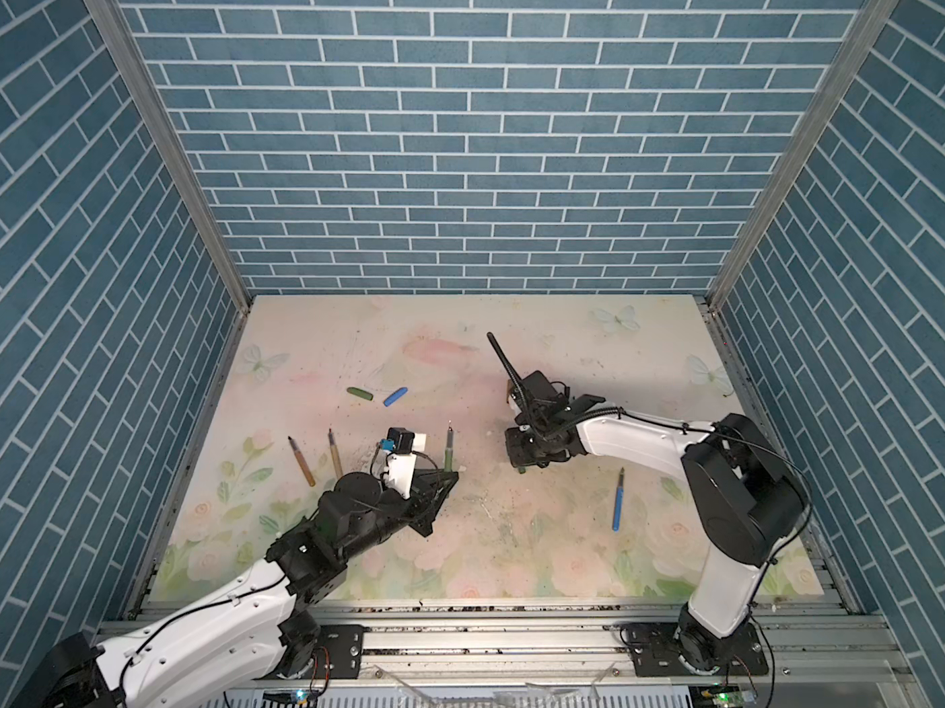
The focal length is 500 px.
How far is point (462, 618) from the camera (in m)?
0.81
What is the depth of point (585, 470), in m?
0.95
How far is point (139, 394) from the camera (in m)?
0.87
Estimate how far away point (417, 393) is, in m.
1.05
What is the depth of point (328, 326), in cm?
119.8
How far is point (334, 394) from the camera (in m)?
1.07
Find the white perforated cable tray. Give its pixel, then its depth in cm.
(330, 707), 71.2 cm
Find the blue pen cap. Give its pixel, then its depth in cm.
(398, 394), 105.1 cm
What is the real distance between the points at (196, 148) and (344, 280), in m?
0.42
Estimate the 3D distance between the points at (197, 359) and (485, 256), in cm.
68.0
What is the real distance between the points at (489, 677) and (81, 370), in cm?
75.8
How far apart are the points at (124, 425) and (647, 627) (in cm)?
90.9
